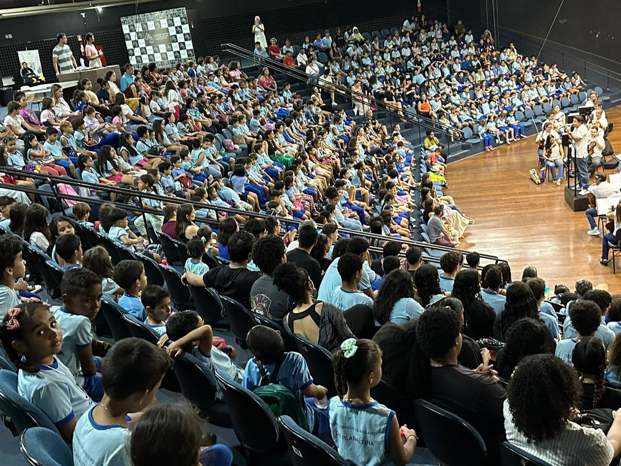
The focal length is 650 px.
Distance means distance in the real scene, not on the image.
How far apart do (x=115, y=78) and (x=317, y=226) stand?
664cm

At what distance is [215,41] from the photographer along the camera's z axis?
730 inches

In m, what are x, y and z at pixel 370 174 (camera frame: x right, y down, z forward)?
(1.18, -1.14, 12.66)

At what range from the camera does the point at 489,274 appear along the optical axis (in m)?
4.88

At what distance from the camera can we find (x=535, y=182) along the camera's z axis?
535 inches

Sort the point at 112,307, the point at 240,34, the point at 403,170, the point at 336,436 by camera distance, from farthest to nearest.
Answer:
the point at 240,34, the point at 403,170, the point at 112,307, the point at 336,436

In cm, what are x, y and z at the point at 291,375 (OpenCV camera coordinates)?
(-9, 65, 295)

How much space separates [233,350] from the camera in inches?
153

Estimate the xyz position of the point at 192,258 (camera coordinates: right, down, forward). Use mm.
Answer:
(-903, 198, 4945)

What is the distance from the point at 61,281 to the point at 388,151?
11219 millimetres

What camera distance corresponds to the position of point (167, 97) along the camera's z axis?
11.8m

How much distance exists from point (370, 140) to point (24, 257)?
10387 millimetres

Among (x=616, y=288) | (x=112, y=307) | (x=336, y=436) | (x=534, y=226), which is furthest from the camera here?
(x=534, y=226)

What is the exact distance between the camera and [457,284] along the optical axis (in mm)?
4438

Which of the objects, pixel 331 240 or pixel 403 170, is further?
pixel 403 170

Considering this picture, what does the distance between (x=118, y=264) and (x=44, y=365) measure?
144cm

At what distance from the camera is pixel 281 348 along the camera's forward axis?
2.89 meters

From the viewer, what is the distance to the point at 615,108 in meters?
18.7

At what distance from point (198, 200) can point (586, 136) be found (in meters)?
8.03

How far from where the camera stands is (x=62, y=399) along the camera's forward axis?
8.33ft

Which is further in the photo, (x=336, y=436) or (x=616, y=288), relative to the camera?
(x=616, y=288)

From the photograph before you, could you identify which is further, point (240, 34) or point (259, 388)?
point (240, 34)

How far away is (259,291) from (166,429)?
2298mm
